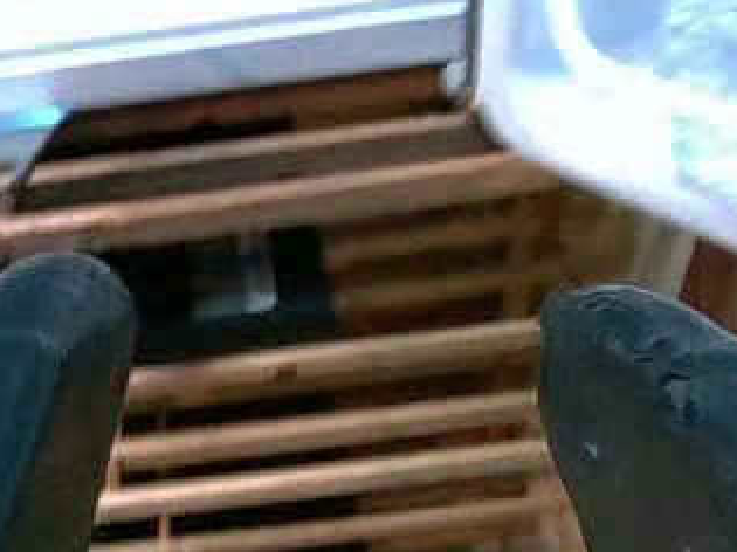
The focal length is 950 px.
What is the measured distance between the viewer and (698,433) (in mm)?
73

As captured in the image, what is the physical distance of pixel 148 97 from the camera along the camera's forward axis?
0.383 meters

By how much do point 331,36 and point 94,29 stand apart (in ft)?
0.311

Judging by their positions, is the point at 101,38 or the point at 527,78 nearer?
the point at 527,78

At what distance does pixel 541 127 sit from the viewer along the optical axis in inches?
10.07

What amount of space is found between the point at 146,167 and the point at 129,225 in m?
0.032

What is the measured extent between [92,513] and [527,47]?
19.2cm

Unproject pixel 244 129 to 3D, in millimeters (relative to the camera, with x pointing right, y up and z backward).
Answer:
(-55, 64, -408)

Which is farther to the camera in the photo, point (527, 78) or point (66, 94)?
point (66, 94)

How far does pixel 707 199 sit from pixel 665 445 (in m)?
0.166

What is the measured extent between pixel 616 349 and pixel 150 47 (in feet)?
1.039

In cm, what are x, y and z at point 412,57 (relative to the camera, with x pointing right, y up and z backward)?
(1.8, 9.1, -39.2)

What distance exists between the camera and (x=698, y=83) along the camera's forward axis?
0.733 ft

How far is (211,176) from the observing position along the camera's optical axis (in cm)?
37.0

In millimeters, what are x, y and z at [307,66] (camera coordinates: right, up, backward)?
(-26, 87, -388)

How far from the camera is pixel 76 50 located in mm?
366

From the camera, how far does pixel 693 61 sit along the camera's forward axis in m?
0.223

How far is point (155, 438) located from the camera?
52.1 cm

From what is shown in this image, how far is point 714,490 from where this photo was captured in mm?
70

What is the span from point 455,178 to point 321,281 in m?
0.182
